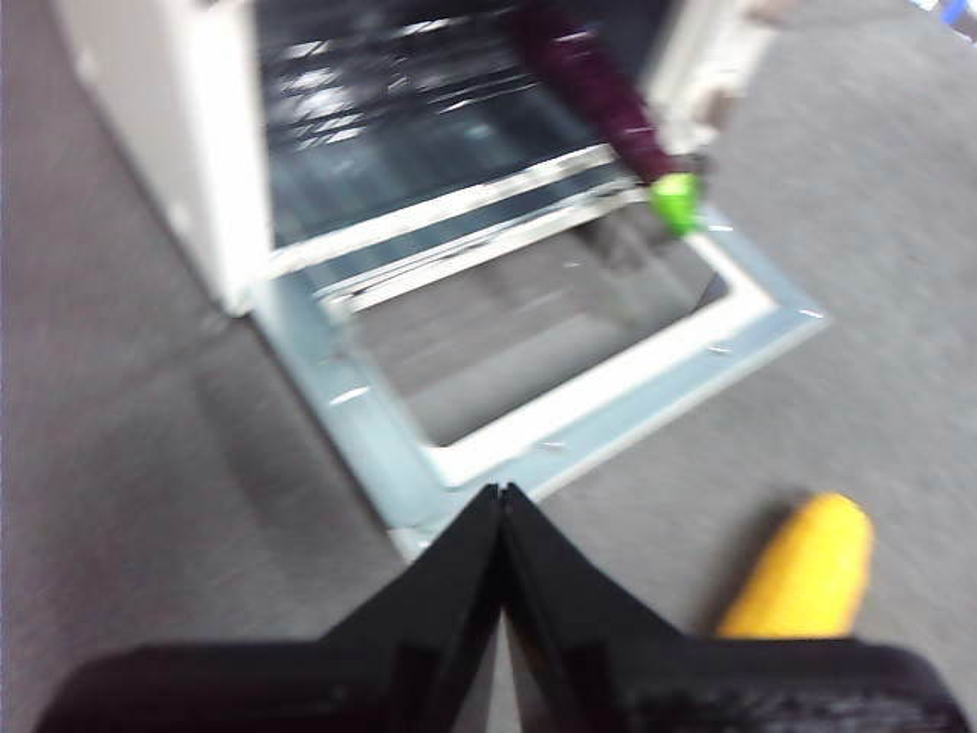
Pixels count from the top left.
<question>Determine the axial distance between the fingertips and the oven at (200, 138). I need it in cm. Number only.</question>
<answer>16.6</answer>
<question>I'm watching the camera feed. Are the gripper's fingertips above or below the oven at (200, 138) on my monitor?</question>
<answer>below</answer>
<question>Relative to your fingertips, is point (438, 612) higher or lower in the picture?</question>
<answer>lower</answer>
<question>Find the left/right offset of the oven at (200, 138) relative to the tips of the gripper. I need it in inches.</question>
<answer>left: 4.4</answer>
